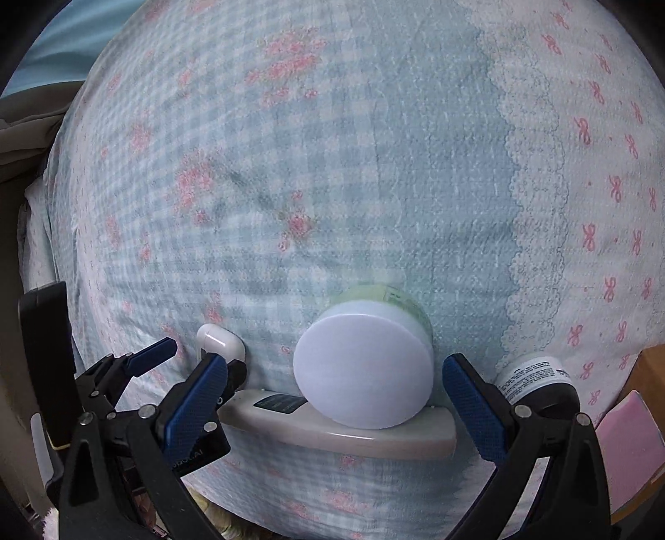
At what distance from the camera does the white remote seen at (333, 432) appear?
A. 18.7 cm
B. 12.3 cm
B.
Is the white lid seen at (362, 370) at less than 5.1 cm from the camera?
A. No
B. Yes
A.
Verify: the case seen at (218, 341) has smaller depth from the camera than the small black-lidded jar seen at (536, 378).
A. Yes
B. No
B.
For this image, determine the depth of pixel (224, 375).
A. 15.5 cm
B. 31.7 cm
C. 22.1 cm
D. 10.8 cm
D.
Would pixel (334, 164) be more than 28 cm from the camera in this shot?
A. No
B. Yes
A.
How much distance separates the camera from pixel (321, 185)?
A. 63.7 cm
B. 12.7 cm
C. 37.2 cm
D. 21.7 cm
B.
